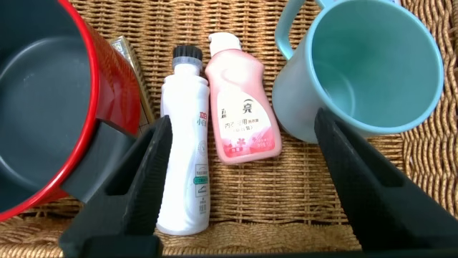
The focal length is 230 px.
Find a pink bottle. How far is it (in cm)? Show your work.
Position in the image: (240, 107)
Endpoints: (210, 101), (264, 92)
Apparent span = sqrt((264 - 210)^2 + (101 - 92)^2) = 55 px
True span: about 4.7 cm
Depth = focal length * true span / apparent span = 230 * 4.7 / 55 = 19.7 cm
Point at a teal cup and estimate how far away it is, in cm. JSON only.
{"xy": [358, 68], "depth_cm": 17.8}
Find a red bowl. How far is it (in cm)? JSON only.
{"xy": [50, 107], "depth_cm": 17.3}
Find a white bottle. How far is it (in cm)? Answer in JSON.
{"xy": [184, 150], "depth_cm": 17.9}
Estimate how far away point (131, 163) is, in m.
0.091
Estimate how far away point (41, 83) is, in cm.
17.5
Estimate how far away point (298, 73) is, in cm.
13.6
